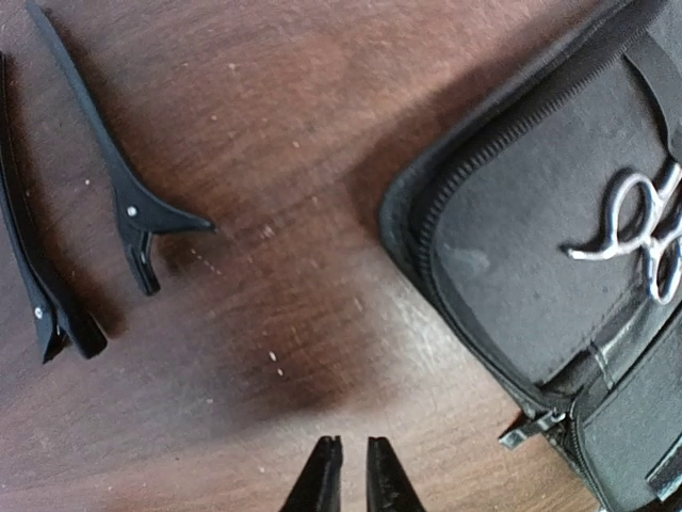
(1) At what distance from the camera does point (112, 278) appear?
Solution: 9.6 centimetres
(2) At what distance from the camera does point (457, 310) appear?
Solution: 9.3 centimetres
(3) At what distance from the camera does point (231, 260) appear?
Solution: 9.8 centimetres
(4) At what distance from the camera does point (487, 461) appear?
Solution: 12.4 centimetres
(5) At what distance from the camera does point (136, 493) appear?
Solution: 11.6 centimetres
